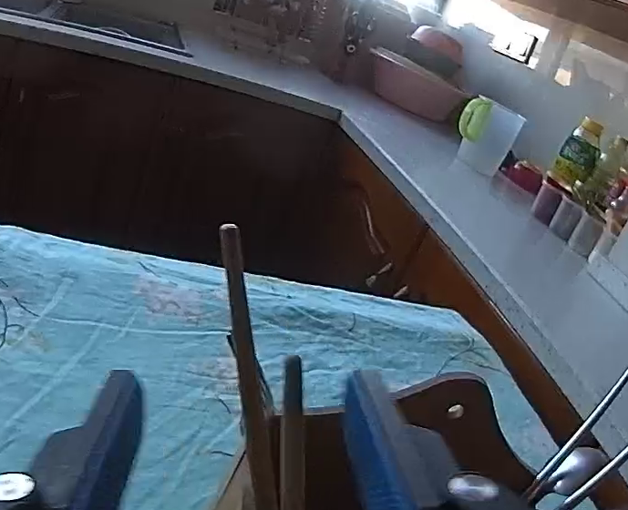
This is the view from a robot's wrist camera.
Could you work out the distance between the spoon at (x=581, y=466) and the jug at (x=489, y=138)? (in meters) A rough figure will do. 1.11 m.
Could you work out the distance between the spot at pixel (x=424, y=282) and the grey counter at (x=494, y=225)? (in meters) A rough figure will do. 0.18 m.
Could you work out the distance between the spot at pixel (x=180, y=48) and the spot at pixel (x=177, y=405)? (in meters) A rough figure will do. 1.01 m.
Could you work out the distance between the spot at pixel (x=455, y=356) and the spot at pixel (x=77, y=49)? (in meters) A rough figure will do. 0.92 m.
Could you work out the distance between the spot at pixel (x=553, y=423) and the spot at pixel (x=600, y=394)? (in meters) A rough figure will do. 0.07 m.
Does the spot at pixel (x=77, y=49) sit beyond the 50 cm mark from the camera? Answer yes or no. Yes.
